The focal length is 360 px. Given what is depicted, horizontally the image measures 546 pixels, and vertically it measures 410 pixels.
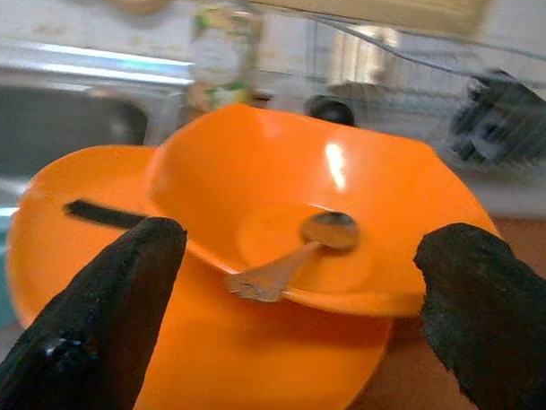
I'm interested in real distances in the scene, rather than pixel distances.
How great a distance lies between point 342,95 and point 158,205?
36.5 centimetres

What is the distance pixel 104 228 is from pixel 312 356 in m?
0.146

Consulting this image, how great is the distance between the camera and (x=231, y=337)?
17.9cm

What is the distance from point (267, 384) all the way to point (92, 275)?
0.116m

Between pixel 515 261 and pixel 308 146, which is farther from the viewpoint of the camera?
pixel 308 146

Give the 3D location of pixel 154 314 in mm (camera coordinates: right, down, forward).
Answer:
(-27, 25, 82)

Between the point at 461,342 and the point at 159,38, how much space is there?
552mm

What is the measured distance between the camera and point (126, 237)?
0.267 feet

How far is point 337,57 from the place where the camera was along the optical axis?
0.457 metres

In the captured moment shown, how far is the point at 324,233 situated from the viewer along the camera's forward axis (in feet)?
0.812

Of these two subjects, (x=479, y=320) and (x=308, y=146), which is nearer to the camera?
(x=479, y=320)

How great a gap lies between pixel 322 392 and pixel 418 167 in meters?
0.165

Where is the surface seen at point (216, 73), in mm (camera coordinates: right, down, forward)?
(-67, -155, 418)

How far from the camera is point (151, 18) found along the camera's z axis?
0.498 meters

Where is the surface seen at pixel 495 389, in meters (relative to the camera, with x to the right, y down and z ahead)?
(0.042, 0.035, 0.069)

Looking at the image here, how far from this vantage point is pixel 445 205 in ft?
0.733

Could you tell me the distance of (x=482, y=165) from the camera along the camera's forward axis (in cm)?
38.3

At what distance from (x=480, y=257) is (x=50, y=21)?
23.51 inches

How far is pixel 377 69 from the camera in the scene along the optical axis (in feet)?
1.418

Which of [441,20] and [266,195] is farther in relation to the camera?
[441,20]

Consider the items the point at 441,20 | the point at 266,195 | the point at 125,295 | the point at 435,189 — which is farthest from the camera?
the point at 441,20

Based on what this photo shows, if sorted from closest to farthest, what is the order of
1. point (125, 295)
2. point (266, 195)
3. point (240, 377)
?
point (125, 295) < point (240, 377) < point (266, 195)

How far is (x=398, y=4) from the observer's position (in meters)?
0.538
